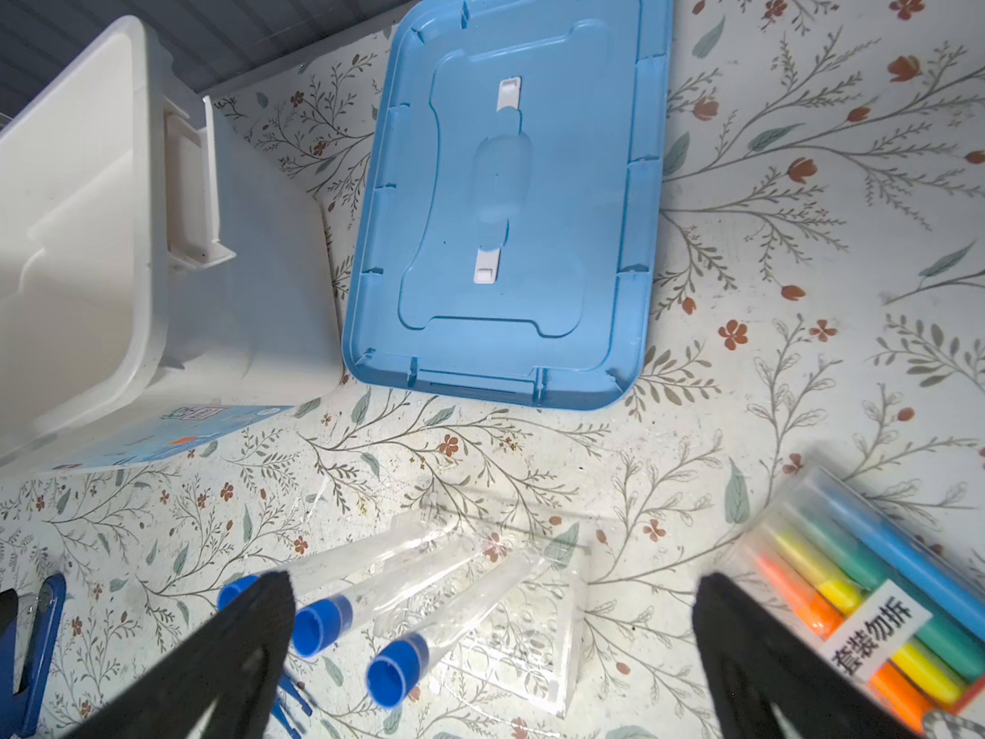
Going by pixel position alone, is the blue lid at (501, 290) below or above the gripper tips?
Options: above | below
above
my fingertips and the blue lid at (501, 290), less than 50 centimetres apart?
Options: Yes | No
Yes
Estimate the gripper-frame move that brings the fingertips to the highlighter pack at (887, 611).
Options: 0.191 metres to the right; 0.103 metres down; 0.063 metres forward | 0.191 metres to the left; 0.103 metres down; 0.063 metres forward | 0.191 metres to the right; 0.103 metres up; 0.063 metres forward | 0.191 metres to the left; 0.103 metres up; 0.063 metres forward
0.191 metres to the right; 0.103 metres down; 0.063 metres forward
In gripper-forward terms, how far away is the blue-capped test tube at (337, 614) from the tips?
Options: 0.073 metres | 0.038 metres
0.038 metres
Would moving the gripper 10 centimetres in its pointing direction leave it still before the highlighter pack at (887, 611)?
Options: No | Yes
No
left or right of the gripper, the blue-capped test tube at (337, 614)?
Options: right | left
left
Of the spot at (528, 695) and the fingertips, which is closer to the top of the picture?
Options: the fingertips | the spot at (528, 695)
the fingertips
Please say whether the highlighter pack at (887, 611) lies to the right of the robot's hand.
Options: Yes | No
Yes
